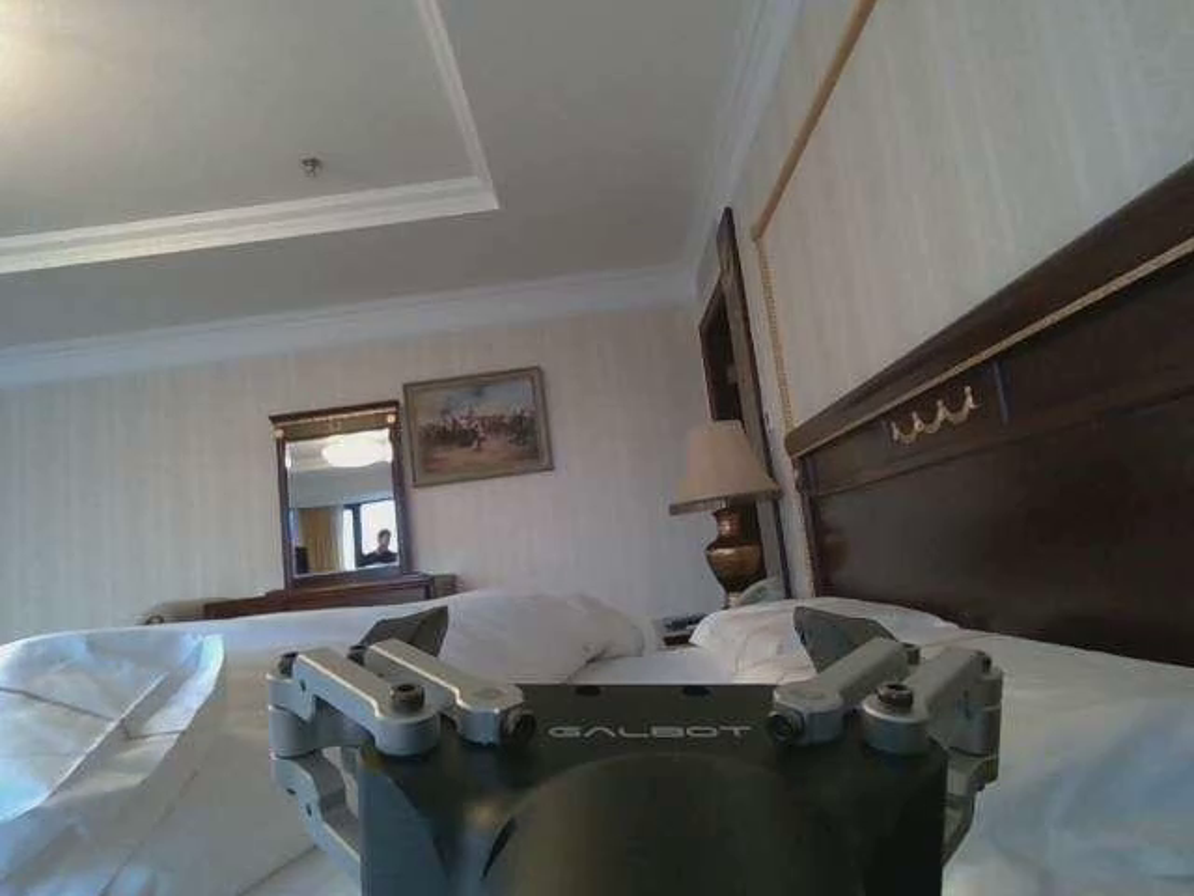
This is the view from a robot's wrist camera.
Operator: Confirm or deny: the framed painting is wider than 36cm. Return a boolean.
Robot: True
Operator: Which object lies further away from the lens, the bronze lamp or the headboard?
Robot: The bronze lamp.
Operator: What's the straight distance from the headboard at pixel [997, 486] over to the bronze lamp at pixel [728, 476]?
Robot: 147cm.
